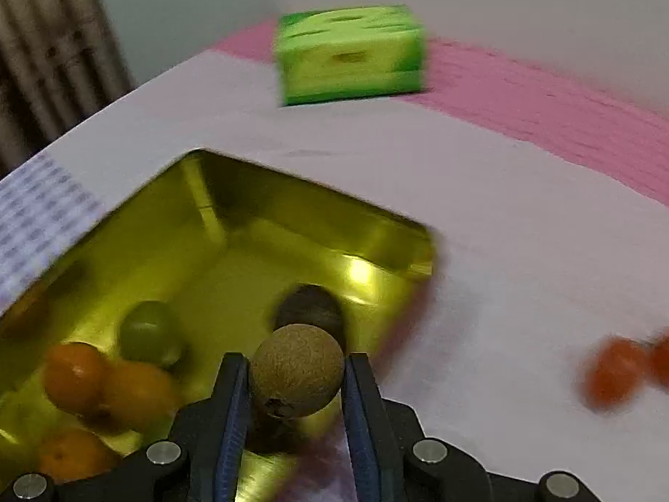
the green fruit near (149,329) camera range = 8.3 in
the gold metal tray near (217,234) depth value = 11.4 in
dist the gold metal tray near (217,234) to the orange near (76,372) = 5.1 in
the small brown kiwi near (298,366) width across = 0.9 in
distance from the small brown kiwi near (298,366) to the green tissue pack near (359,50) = 12.5 in
